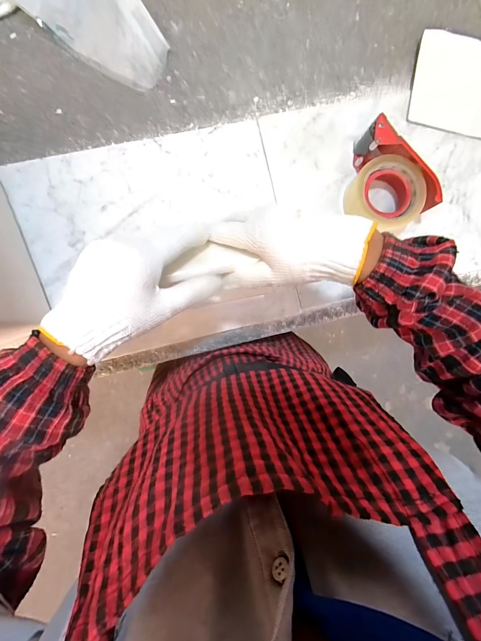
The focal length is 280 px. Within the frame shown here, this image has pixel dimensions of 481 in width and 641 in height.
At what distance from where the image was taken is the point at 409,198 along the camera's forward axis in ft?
1.37

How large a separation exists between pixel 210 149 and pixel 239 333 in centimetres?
28.3

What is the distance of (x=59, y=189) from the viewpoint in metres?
0.41

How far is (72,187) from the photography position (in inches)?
16.17

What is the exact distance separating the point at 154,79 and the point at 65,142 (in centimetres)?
16.6

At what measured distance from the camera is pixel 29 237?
15.89 inches

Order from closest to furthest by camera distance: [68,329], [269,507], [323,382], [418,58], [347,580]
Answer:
[347,580] < [269,507] < [68,329] < [323,382] < [418,58]

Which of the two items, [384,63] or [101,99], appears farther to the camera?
[384,63]

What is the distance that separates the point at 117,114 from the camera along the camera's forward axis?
1.414ft

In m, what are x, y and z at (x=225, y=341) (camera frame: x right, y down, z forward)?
(-0.023, 0.032, 0.432)

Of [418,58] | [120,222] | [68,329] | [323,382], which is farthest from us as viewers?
[418,58]

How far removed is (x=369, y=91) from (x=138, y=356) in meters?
0.56

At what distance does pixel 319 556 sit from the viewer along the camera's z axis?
0.499 feet

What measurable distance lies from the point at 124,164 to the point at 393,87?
454 millimetres

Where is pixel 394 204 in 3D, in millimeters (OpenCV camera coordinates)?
(243, -182, 446)

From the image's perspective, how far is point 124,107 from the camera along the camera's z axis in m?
0.43

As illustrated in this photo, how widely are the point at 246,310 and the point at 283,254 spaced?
0.18 meters

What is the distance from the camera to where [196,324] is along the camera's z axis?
42.1cm

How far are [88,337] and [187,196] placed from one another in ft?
0.95

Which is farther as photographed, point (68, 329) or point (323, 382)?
point (323, 382)

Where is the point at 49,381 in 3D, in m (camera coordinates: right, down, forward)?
(-0.146, 0.047, 0.216)

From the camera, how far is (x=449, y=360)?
25.5 centimetres

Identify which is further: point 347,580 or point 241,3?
point 241,3
